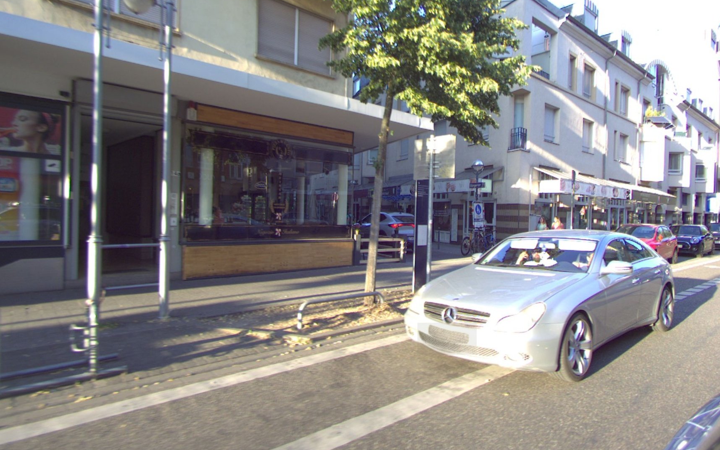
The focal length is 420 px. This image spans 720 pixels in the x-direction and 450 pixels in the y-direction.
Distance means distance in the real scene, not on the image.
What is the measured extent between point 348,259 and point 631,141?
2242cm

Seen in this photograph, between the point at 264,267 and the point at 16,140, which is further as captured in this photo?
the point at 264,267

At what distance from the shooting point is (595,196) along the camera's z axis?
72.8 feet

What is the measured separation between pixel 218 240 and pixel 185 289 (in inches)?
63.6

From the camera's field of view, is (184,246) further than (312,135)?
No

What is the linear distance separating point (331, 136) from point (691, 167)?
36704 millimetres

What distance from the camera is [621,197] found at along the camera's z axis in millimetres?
25093

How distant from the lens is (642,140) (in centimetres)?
2634

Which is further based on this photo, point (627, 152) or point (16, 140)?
point (627, 152)

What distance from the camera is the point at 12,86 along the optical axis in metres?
6.98

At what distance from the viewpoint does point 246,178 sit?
1966 cm

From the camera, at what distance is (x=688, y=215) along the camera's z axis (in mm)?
35297

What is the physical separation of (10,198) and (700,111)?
44.9 meters

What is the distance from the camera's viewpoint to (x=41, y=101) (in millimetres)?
7231

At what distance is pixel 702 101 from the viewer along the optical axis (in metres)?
36.4

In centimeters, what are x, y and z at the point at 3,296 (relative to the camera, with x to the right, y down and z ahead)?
(-578, 111, 684)

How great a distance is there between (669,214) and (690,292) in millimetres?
30390

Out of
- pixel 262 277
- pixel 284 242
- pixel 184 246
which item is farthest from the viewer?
pixel 284 242

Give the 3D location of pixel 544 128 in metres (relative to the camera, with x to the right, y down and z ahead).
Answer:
(8.19, -4.14, 18.39)

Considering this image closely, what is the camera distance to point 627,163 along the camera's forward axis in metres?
24.8

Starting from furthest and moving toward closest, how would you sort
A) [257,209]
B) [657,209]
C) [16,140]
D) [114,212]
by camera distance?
[657,209], [257,209], [114,212], [16,140]

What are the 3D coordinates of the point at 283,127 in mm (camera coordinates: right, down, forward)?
(-1877, -2304, 10194)

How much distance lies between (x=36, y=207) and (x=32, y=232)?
1.89 metres
